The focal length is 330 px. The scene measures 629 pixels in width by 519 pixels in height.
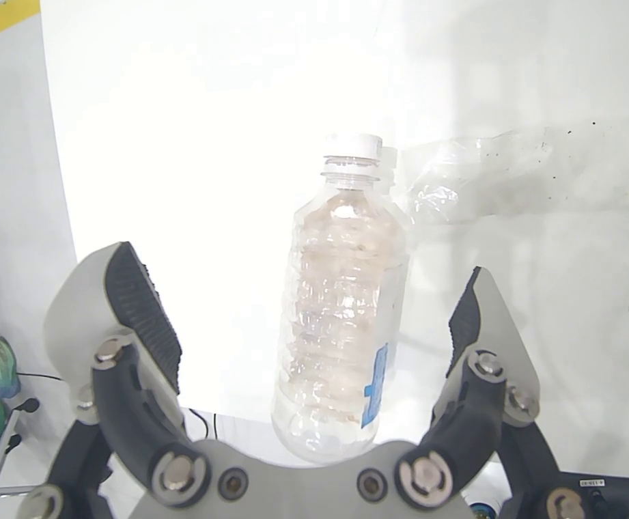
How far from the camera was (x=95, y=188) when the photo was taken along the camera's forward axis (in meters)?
0.263

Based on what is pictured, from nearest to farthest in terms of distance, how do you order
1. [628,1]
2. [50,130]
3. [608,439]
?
[628,1]
[608,439]
[50,130]

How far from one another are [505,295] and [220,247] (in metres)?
0.191

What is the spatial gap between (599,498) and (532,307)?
65.4cm

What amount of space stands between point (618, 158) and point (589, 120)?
0.98 inches

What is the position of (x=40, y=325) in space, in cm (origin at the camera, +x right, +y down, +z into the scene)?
(-111.6, 26.9, 125.7)

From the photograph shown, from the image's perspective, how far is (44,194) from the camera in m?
1.102

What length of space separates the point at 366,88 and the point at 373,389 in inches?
7.34

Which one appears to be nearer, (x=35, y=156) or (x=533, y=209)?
(x=533, y=209)

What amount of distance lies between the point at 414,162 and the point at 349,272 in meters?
0.076

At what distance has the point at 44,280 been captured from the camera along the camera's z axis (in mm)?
1195

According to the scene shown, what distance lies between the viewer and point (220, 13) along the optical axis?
0.666ft

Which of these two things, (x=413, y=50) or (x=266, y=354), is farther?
(x=266, y=354)

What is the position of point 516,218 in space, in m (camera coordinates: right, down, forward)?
(0.114, -0.023, 0.185)

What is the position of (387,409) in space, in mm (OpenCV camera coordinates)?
(51, 105, 230)

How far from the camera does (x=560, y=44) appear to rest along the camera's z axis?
160 mm

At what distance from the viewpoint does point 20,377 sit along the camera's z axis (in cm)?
136.8

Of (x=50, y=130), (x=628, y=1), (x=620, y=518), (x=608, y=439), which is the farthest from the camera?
(x=50, y=130)

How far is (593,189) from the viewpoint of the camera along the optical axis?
0.171 metres

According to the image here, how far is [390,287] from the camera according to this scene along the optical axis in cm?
20.5

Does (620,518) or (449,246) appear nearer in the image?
(449,246)

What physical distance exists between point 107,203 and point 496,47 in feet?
0.960

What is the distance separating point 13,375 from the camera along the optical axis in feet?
4.309
